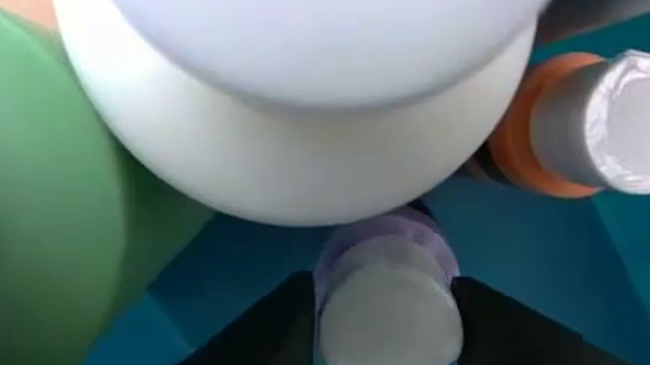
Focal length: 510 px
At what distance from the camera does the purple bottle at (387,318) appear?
~0.088 m

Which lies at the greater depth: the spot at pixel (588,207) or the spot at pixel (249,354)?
the spot at pixel (588,207)

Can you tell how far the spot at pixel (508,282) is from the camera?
~0.202 m

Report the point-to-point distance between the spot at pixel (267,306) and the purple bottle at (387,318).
~0.021 m

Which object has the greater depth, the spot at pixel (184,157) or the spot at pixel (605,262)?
the spot at pixel (605,262)

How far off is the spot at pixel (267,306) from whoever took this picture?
~0.088 m

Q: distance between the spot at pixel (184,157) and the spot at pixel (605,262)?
~0.205 m

